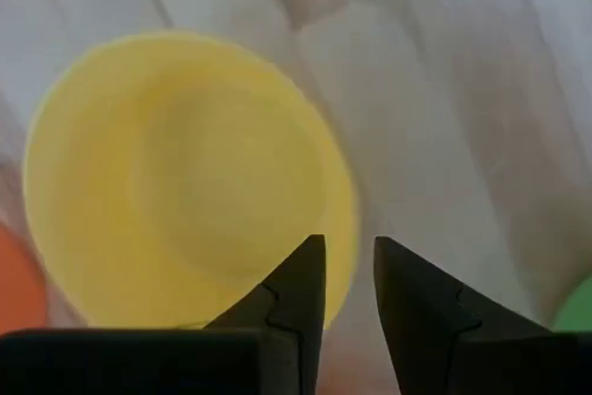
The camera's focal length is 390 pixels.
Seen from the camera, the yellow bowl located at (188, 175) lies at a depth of 17.3 cm.
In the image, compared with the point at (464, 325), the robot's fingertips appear higher.
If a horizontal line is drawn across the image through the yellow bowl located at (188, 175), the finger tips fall below it.
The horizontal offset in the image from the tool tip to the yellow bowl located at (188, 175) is 6.8 cm to the left.
